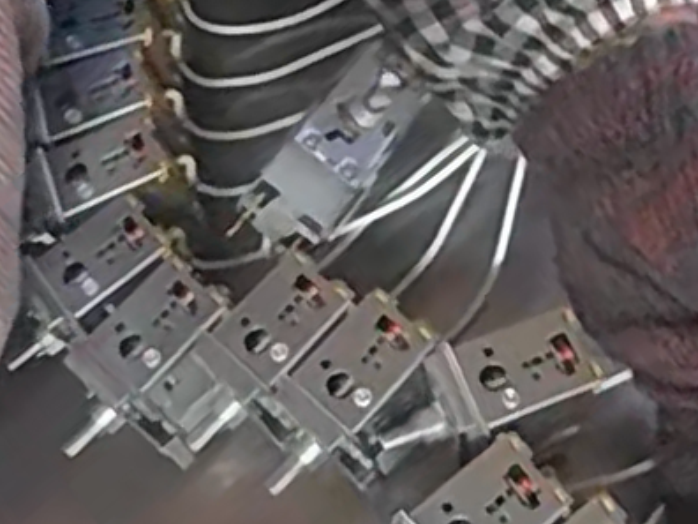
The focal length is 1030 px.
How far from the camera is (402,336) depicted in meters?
0.251

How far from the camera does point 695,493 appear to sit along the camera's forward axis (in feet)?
0.818

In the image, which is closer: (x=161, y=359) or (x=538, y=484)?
(x=538, y=484)

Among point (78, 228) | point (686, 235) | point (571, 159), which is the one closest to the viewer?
point (686, 235)

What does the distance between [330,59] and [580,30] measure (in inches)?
5.00

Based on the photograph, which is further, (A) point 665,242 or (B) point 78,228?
(B) point 78,228

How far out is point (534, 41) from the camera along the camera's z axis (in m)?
0.254

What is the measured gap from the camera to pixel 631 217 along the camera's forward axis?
23.3cm

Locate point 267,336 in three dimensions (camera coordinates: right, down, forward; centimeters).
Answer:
(-2.0, 1.8, 25.4)

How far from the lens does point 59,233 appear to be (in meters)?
0.274

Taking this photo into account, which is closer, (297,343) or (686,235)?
(686,235)

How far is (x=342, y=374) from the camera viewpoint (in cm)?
24.8

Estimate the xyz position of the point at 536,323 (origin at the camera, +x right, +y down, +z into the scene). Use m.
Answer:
(0.045, 0.015, 0.248)

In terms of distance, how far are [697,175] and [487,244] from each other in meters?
0.102

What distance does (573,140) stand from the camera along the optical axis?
0.812 ft

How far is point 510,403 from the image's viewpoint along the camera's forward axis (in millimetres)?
239

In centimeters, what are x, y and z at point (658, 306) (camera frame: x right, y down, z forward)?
(7.3, 1.0, 24.3)

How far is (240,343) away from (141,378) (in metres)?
0.026

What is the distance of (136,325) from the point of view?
26.1 centimetres

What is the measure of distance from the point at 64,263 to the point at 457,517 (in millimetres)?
120

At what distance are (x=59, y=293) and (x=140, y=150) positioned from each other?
0.046 m

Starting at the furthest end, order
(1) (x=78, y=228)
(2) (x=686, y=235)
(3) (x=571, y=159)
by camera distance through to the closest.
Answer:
1. (1) (x=78, y=228)
2. (3) (x=571, y=159)
3. (2) (x=686, y=235)
